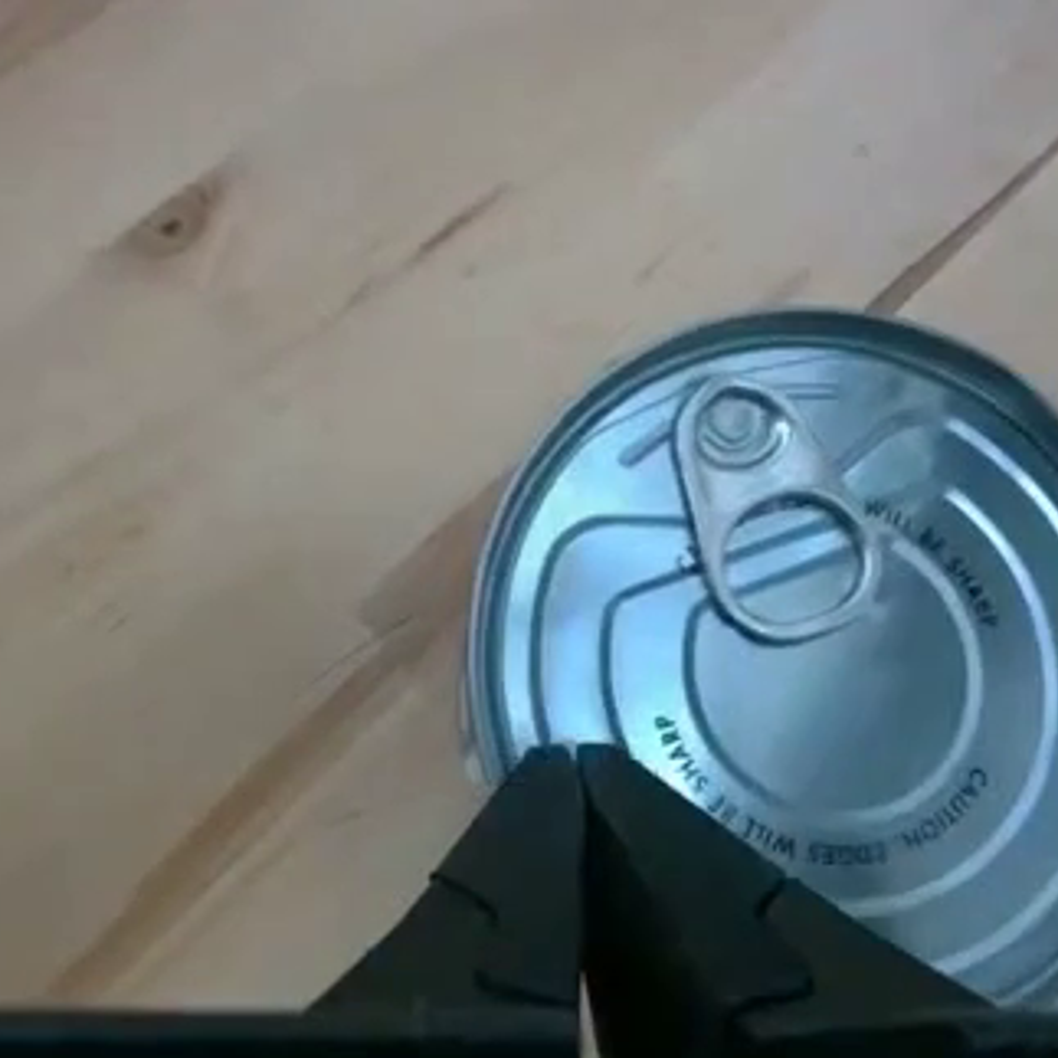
How wide does the silver pull-tab lid measure, in centimeters?
2.2 cm
Work out how far the silver pull-tab lid is from the camera's viewpoint. Answer in centimeters.
14.7 cm
Let me know the length of the silver pull-tab lid. Answer in centimeters.
3.8 cm
